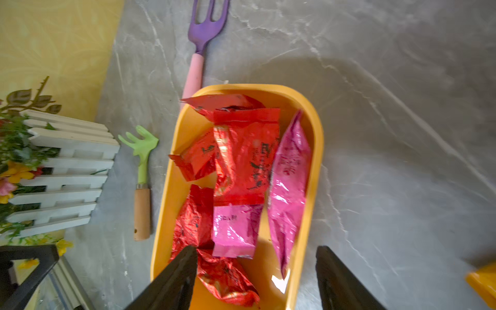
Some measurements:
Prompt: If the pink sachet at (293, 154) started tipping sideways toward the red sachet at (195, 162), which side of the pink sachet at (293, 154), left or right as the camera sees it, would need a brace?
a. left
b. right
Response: a

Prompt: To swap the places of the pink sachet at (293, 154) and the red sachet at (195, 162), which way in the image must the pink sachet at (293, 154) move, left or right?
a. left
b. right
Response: a

